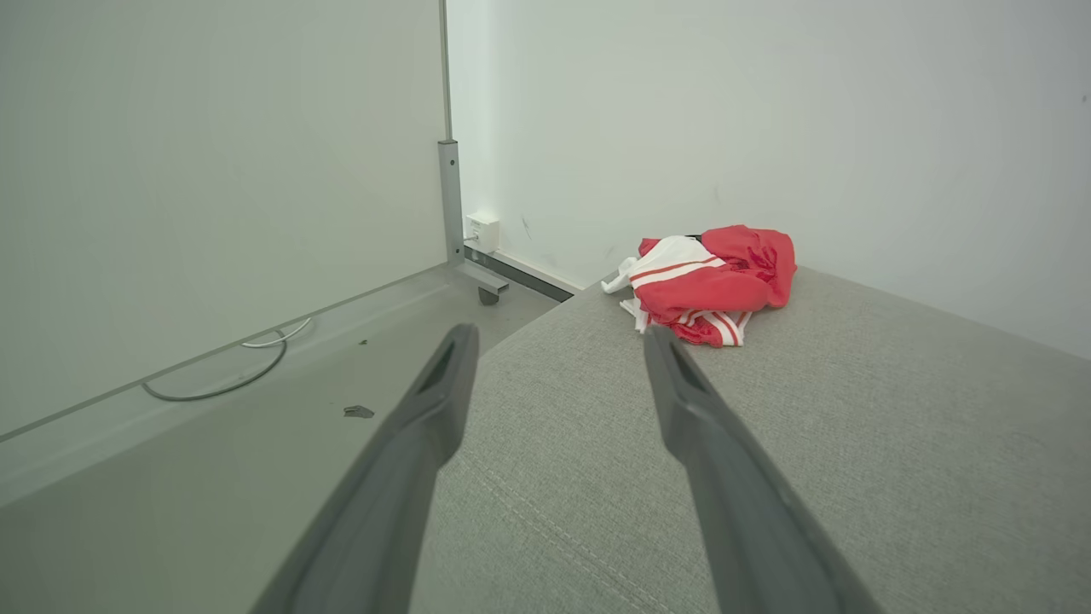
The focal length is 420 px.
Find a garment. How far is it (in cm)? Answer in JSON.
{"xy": [702, 282], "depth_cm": 34.8}
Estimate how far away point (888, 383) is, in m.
0.293
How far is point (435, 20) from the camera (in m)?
0.748
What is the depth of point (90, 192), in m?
0.473
